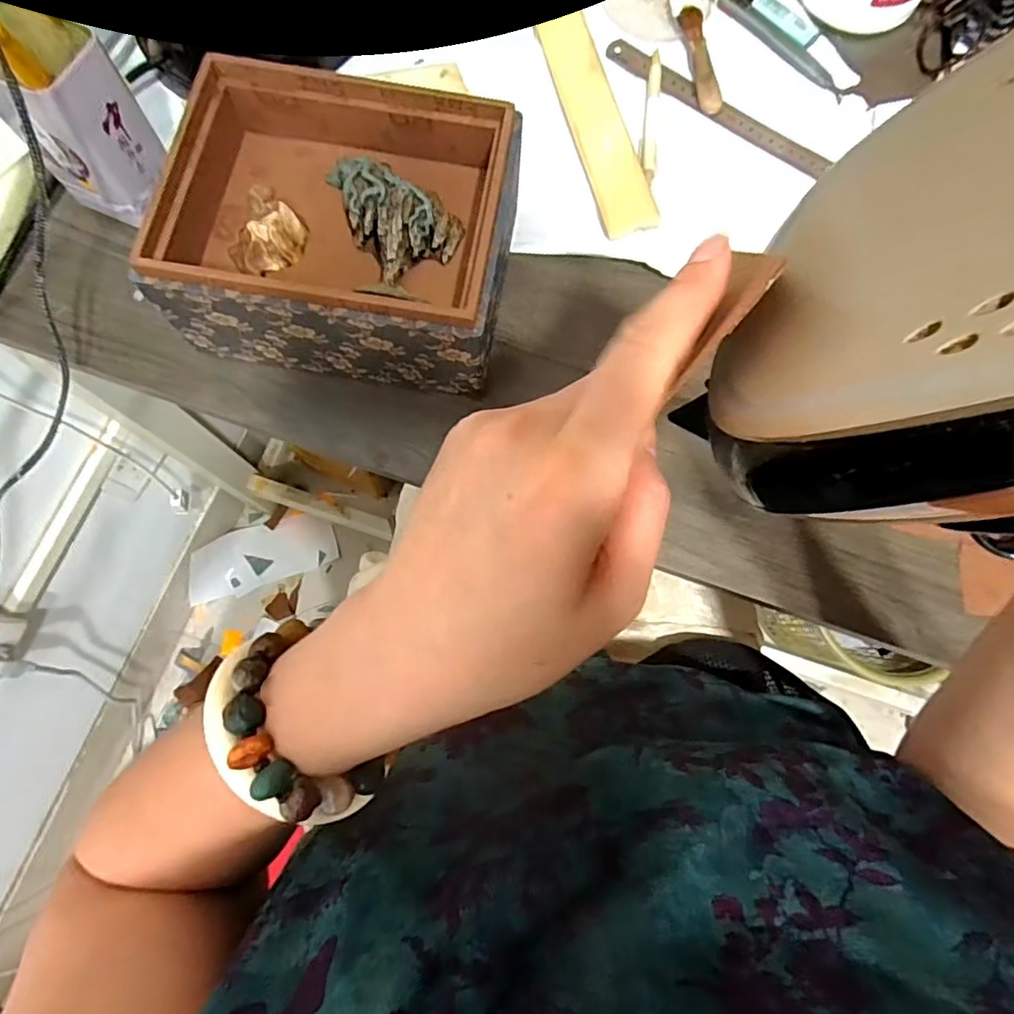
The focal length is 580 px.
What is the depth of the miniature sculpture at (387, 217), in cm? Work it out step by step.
Opposite edges: (387, 164), (387, 296)
True size parallel to the image plane ≈ 8.9 cm
Size in pixels = 296 - 164 = 132 px
Distance from the camera = focal length × true size / size in pixels = 580 × 8.9 / 132 = 39.1 cm
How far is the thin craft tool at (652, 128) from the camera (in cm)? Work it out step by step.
Opposite edges: (655, 50), (648, 182)
True size parallel to the image plane ≈ 11.2 cm
Size in pixels = √((655 - 648)² + (182 - 50)²) = 132 px
Distance from the camera = focal length × true size / size in pixels = 580 × 11.2 / 132 = 49.2 cm
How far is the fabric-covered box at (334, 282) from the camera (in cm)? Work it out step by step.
Opposite edges: (152, 202), (507, 260)
True size parallel to the image plane ≈ 24.9 cm
Size in pixels = √((507 - 152)² + (260 - 202)²) = 360 px
Distance from the camera = focal length × true size / size in pixels = 580 × 24.9 / 360 = 40.1 cm
